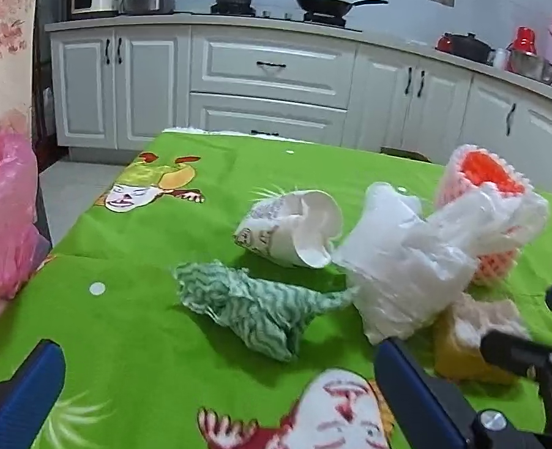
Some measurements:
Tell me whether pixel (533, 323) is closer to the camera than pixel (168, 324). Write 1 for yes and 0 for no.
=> 0
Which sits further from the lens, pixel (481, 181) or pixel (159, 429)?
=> Pixel (481, 181).
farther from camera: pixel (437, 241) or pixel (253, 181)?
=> Pixel (253, 181).
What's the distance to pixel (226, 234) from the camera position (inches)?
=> 11.7 inches.
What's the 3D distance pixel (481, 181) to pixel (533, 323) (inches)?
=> 4.7 inches.
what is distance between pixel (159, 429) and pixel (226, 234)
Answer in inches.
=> 6.7 inches.
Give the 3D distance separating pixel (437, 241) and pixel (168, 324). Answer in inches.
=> 6.4 inches.
